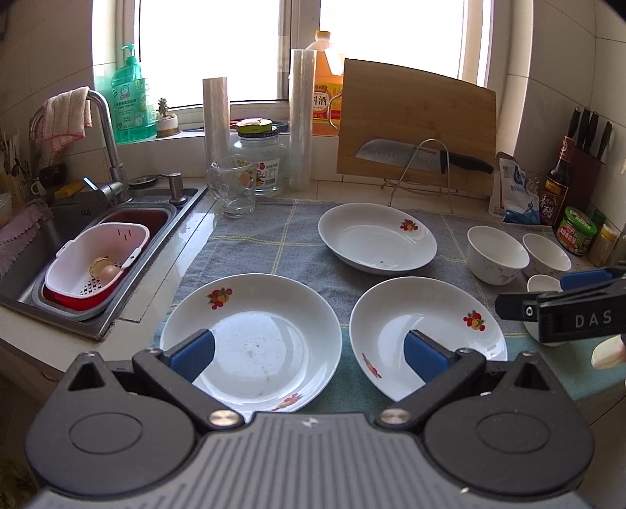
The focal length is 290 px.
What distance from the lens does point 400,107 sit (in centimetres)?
51.4

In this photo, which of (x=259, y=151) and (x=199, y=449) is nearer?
(x=199, y=449)

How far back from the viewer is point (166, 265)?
0.403 metres

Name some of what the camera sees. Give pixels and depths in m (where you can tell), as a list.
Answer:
- cutting board (415, 121): 0.520 m
- sink (53, 236)
- grey checked towel (282, 243): 0.453 m
- glass mug (233, 192)

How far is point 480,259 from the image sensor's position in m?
0.368

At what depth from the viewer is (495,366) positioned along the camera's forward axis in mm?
84

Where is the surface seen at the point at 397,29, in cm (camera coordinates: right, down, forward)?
(22.8, -60.8, 55.2)

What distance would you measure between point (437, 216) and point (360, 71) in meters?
0.340

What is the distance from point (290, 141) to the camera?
56.4 cm

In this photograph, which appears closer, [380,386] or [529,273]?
[380,386]

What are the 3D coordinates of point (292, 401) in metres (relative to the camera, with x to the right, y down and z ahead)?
(-0.015, 0.120, 0.232)

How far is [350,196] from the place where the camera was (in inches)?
23.77

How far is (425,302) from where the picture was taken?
340 millimetres

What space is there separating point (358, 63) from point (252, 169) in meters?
0.321

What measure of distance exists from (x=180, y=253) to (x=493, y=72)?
852 millimetres

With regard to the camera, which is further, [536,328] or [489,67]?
[489,67]

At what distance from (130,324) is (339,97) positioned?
57.4 centimetres

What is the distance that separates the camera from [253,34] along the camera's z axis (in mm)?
587
